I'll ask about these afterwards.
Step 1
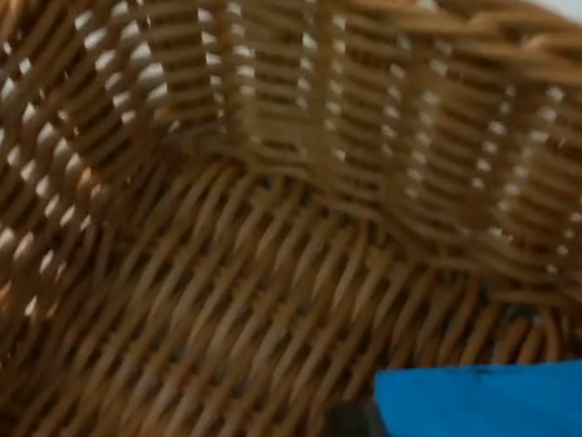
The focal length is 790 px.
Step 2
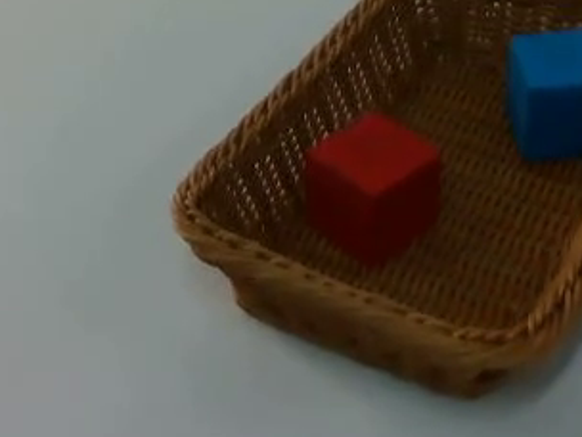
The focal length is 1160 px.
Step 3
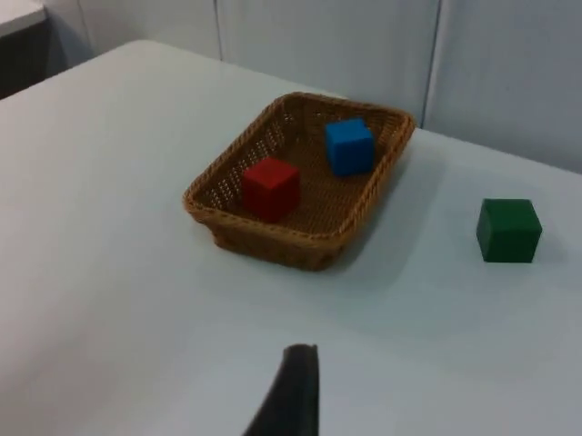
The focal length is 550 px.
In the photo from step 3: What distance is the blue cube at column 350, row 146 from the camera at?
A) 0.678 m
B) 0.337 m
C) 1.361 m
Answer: A
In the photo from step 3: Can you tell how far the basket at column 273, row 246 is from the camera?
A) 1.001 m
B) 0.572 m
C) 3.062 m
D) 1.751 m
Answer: B
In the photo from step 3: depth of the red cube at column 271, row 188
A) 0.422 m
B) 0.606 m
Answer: B
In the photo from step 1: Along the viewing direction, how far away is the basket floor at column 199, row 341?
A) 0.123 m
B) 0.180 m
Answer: B
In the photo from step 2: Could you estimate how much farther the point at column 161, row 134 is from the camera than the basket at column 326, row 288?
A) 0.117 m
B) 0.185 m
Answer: B
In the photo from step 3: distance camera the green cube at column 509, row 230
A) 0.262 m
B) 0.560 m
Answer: B
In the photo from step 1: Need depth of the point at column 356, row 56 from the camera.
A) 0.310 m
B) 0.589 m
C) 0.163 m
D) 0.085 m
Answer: C
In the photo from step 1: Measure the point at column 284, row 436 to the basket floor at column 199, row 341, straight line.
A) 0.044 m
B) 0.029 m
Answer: B
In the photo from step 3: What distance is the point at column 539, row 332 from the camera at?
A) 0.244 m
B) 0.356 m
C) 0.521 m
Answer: C
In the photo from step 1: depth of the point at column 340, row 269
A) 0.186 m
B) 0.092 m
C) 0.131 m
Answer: A
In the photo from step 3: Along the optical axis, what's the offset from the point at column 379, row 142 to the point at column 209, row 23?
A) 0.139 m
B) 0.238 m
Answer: B
